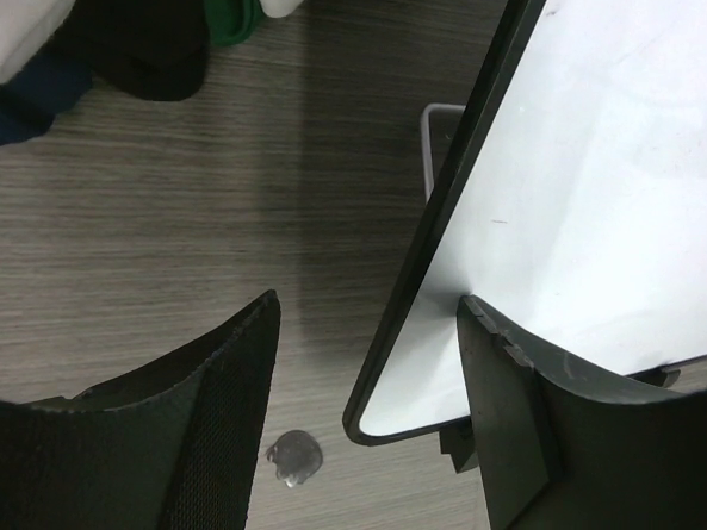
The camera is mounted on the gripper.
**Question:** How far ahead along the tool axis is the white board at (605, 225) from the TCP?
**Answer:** 0.021 metres

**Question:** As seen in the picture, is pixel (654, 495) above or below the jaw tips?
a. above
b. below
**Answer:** b

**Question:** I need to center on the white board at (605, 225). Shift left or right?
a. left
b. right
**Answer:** b

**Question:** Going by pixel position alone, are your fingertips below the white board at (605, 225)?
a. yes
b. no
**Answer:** a

